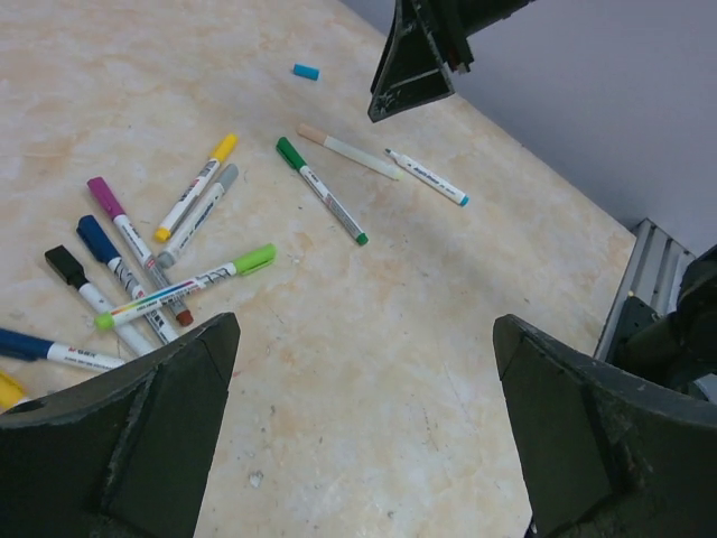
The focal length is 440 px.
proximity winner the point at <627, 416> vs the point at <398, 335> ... the point at <627, 416>
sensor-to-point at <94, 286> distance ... 29.2 cm
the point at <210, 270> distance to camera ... 33.3 cm
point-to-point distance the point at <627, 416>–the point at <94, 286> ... 31.5 cm
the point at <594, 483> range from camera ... 8.4 cm
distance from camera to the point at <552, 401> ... 10.2 cm
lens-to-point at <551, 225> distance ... 55.8 cm
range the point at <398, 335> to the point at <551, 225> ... 30.8 cm
